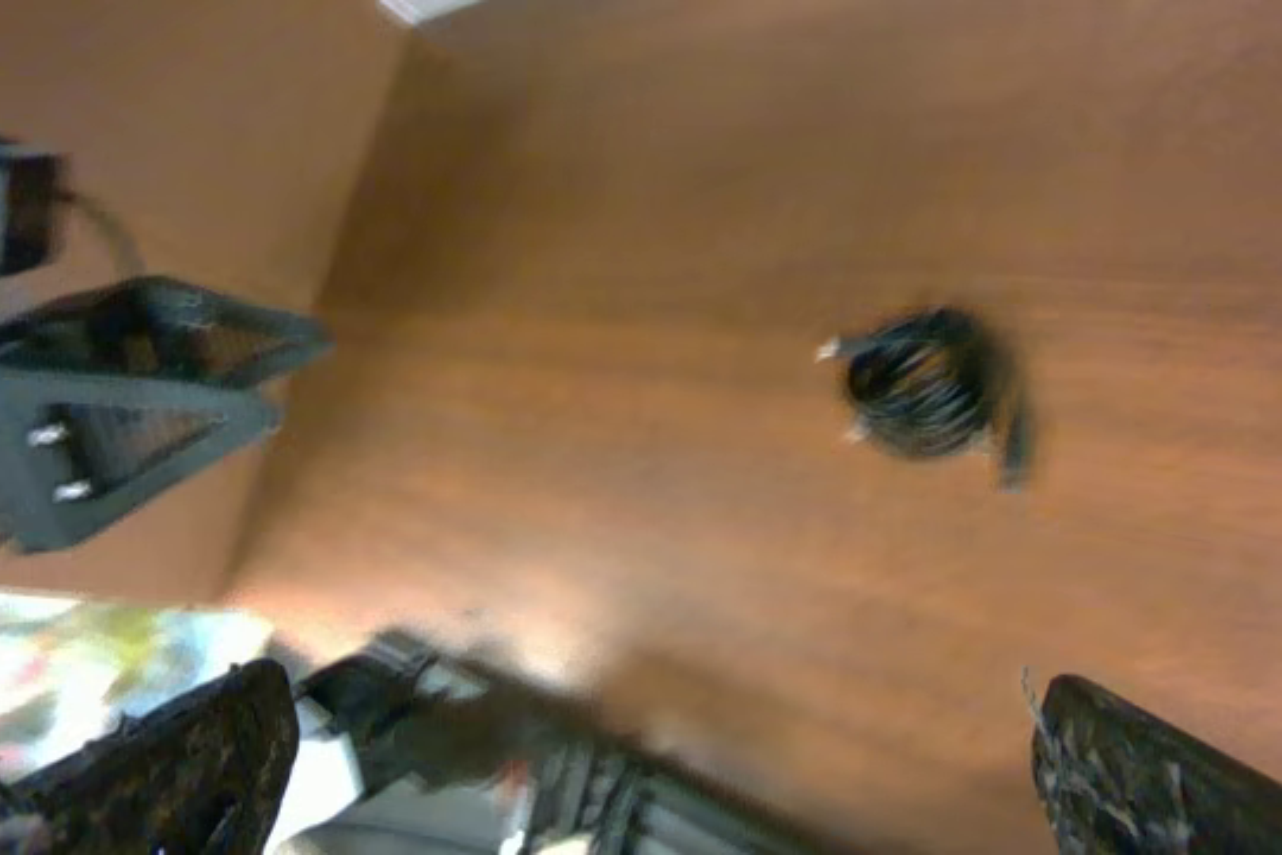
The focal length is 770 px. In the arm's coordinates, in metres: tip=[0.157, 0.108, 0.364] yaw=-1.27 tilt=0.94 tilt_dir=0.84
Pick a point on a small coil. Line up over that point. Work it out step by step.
Small coil: at (934, 390)
Where the gripper would land: (1103, 699)
Offset right in the picture ≈ -0.067 m
Offset up in the picture ≈ 0.181 m
Picture right, in the arm's axes = (cos(yaw), sin(yaw)) = (cos(-1.27), sin(-1.27)) = (0.296, -0.955)
Picture up, in the arm's axes = (-sin(yaw), cos(yaw)) = (0.955, 0.296)
Move = offset right * picture right + offset up * picture up = -0.067 * (0.296, -0.955) + 0.181 * (0.955, 0.296) = (0.153, 0.118) m
New position = tip + move = (0.157, 0.108) + (0.153, 0.118) = (0.310, 0.226) m
Length of the move = sqrt(0.153^2 + 0.118^2) = 0.193 m
Already lined up (within 0.02 m)? 0.193 >= 0.02, so no
